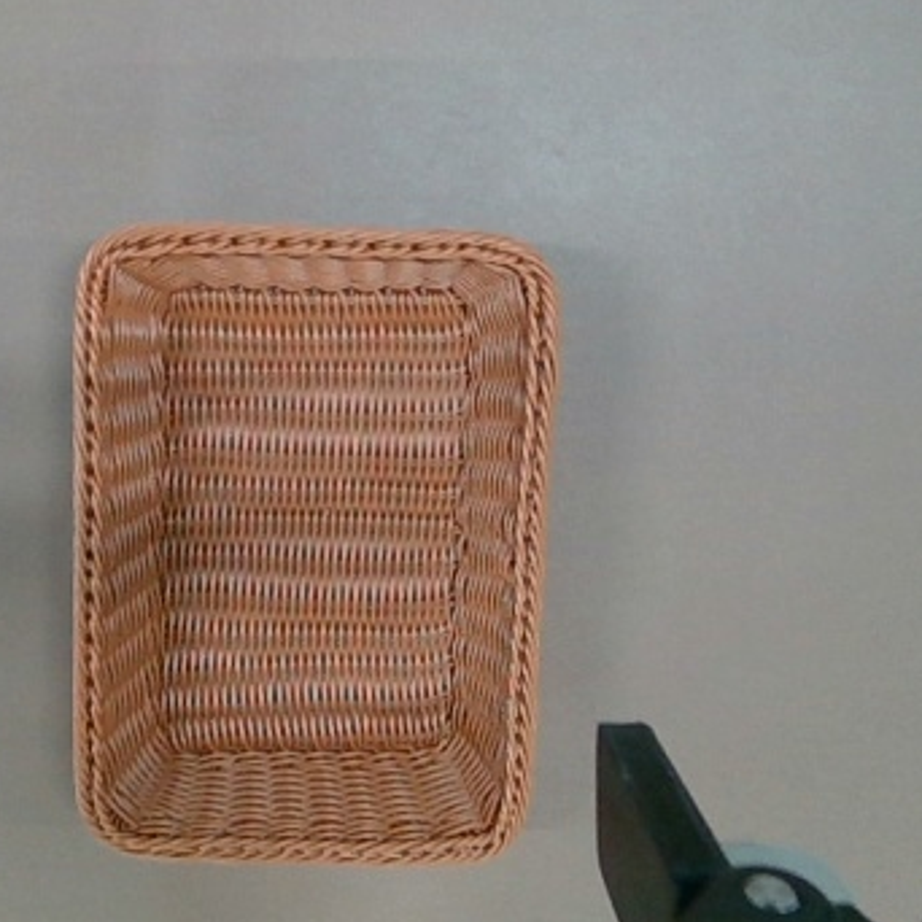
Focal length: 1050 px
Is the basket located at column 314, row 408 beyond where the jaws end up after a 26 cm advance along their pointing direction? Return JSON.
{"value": true}
